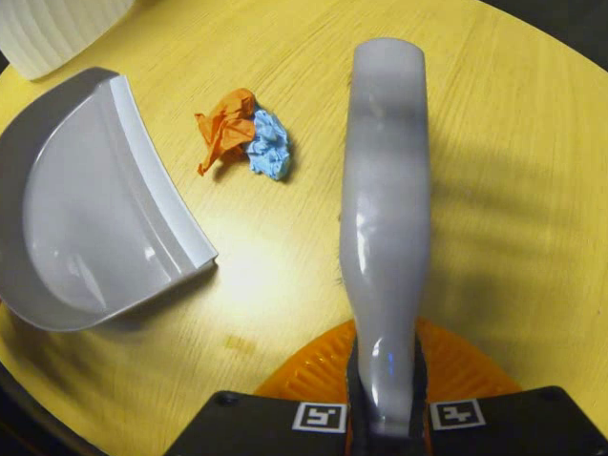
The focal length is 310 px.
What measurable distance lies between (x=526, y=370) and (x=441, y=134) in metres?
0.200

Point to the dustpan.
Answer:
(79, 210)

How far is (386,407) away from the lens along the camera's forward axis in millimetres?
82

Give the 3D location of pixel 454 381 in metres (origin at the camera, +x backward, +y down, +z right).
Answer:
(-0.076, 0.053, 0.042)

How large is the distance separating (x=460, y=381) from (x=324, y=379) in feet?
0.135

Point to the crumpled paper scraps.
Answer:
[243,136]

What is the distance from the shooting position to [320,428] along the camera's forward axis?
6.0 centimetres

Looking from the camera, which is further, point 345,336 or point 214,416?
point 345,336

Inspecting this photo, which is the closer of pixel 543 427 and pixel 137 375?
pixel 543 427

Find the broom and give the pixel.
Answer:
[385, 224]

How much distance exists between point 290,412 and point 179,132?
0.199 meters

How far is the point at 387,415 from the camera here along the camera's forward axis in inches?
3.18

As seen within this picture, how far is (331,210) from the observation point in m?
0.183

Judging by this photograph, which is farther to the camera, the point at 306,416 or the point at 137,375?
the point at 137,375

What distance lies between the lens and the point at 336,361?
0.313 ft

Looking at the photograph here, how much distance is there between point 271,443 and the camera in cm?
5.6

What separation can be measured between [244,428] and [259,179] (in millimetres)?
156

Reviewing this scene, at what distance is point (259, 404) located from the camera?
0.231 ft

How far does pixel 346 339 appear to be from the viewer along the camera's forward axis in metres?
0.108

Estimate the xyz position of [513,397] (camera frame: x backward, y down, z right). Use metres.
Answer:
(-0.057, 0.052, 0.050)
